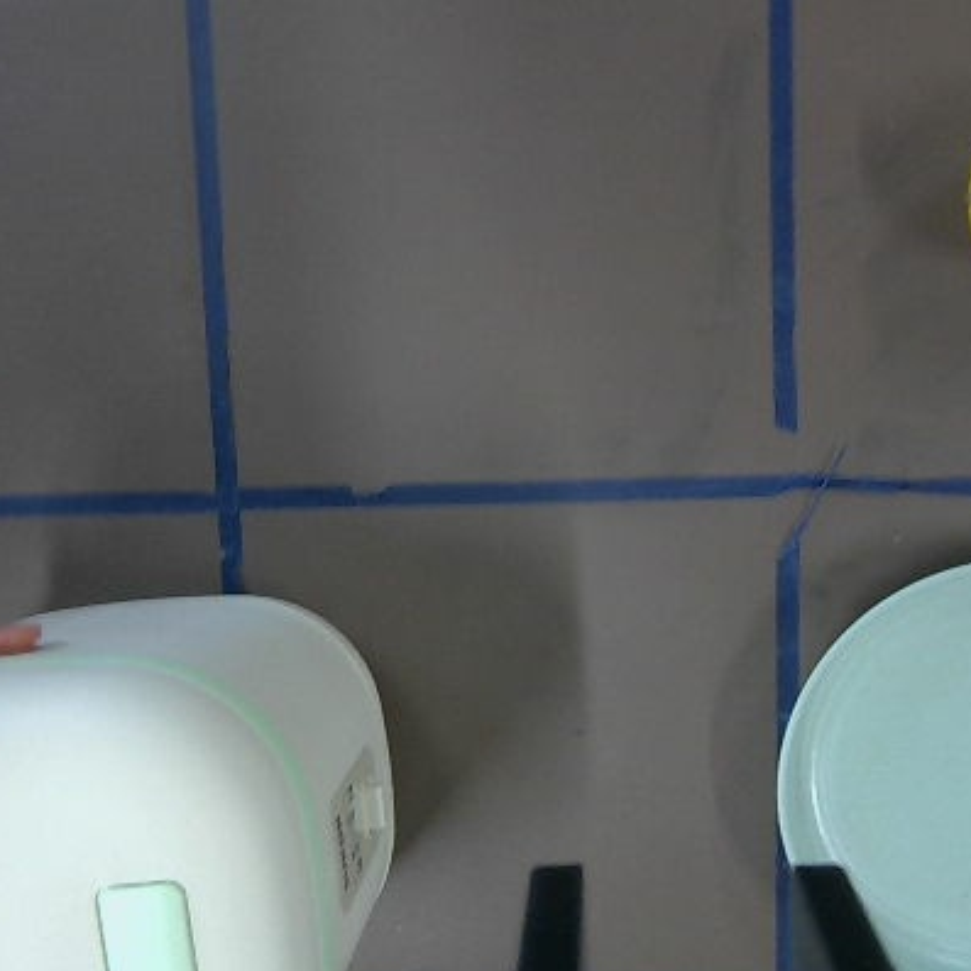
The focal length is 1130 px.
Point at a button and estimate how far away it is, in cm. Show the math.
Position in the image: (147, 942)
Edge pixels: (105, 963), (194, 949)
Apparent size = sqrt((194 - 105)^2 + (963 - 949)^2) = 90 px
Physical size: about 2.6 cm
Depth = focal length * physical size / apparent size = 1130 * 2.6 / 90 = 32.6 cm
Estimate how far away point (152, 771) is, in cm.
32.5
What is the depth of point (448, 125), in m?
0.474
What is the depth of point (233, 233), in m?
0.482
